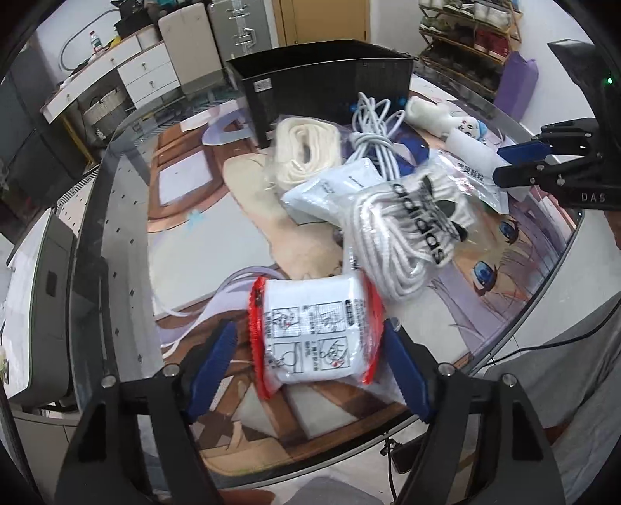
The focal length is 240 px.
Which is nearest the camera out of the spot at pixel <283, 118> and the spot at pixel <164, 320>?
the spot at pixel <164, 320>
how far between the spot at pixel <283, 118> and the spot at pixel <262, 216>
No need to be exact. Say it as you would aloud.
nine centimetres
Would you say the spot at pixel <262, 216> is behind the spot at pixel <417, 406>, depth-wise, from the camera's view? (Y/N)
Y
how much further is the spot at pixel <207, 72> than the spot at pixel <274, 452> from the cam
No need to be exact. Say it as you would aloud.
one hundred centimetres
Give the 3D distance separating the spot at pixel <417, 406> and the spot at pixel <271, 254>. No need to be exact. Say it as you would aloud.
twelve centimetres
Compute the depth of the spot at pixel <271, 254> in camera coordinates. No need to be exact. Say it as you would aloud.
fifteen centimetres
